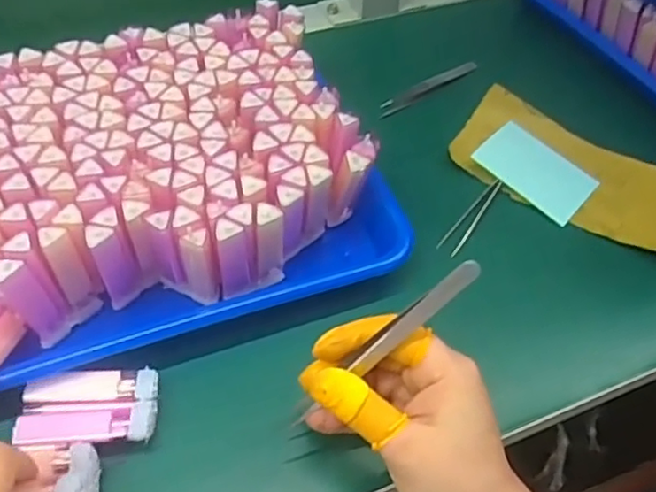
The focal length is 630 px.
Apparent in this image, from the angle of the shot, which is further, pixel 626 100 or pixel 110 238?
pixel 626 100

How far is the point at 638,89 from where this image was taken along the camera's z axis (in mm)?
513

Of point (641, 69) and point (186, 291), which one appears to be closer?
point (186, 291)

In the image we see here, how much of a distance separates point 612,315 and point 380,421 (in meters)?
0.198

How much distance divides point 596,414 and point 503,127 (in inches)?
20.35

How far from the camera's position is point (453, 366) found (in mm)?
297

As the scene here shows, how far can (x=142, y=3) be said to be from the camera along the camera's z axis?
1315 millimetres

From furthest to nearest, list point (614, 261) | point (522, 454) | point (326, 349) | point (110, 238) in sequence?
point (522, 454), point (614, 261), point (110, 238), point (326, 349)

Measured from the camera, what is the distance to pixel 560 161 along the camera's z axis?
0.469 meters

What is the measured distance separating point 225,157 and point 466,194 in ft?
0.588

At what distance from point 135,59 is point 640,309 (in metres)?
0.373

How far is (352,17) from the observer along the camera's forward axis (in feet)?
1.920

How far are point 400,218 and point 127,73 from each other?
0.663 feet

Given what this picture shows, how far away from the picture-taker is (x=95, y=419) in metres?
0.333

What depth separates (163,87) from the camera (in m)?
0.412

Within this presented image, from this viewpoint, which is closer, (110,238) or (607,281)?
(110,238)

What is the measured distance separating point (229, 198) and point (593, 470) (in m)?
0.705

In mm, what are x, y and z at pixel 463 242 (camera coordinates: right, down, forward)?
(92, -2, 427)

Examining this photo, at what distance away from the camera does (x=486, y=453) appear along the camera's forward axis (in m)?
0.286

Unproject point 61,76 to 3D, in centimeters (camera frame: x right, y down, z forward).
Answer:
(-17.3, -11.0, 41.5)

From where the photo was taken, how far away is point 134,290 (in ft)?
1.277

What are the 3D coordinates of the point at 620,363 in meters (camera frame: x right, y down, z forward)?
(0.179, 0.072, 0.382)

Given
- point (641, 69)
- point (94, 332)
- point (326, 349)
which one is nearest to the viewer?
point (326, 349)
